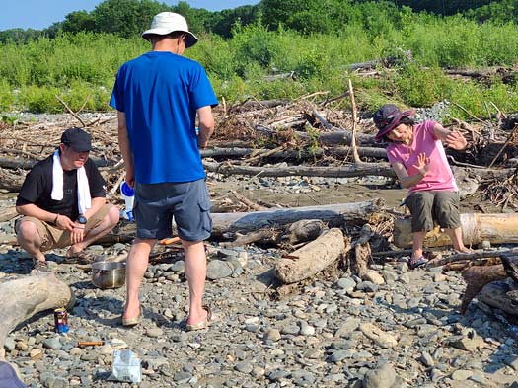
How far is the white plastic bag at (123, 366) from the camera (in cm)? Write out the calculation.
Edges: (125, 349), (126, 382)
Physical size ≈ 17.4 cm
Size in pixels = √((126 - 125)² + (382 - 349)²) = 33 px
Focal length ≈ 770 px
Depth = focal length × physical size / size in pixels = 770 × 17.4 / 33 = 406.0 cm
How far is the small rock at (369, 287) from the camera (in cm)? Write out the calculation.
Edges: (356, 287), (378, 287)
Physical size ≈ 16.1 cm
Size in pixels = 378 - 356 = 22 px
Depth = focal length × physical size / size in pixels = 770 × 16.1 / 22 = 563.5 cm
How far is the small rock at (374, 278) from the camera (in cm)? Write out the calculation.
Edges: (362, 275), (384, 283)
Physical size ≈ 17.4 cm
Size in pixels = √((384 - 362)² + (283 - 275)²) = 23 px
Depth = focal length × physical size / size in pixels = 770 × 17.4 / 23 = 582.5 cm
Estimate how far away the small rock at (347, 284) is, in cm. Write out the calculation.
Edges: (335, 284), (356, 283)
Physical size ≈ 14.7 cm
Size in pixels = √((356 - 335)² + (284 - 283)²) = 21 px
Depth = focal length × physical size / size in pixels = 770 × 14.7 / 21 = 539.0 cm
